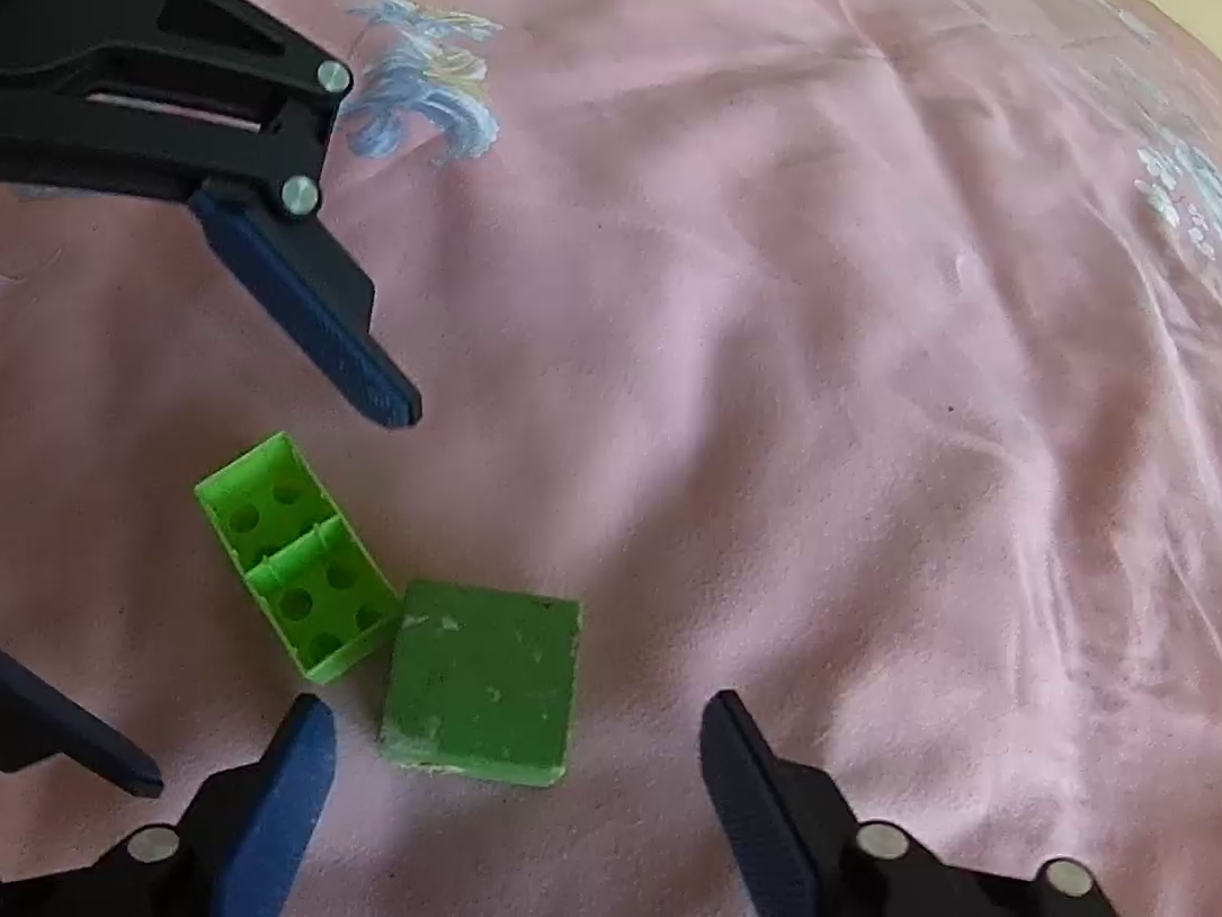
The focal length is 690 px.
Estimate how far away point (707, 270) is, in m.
0.165
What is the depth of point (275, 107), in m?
0.105
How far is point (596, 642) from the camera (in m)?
0.134
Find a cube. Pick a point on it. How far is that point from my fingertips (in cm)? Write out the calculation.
Where the fingertips would meet: pixel (521, 729), depth ≈ 12.9 cm
Cube: pixel (481, 680), depth ≈ 10.8 cm
Forward = object depth − fingertip depth = 10.8 − 12.9 = -2.1 cm
Right of the fingertips ≈ -0.6 cm
Down from the fingertips ≈ -1.4 cm
Distance = √(forward² + right² + down²) = √((-2.1)² + (-0.6)² + (-1.4)²) = 2.6 cm
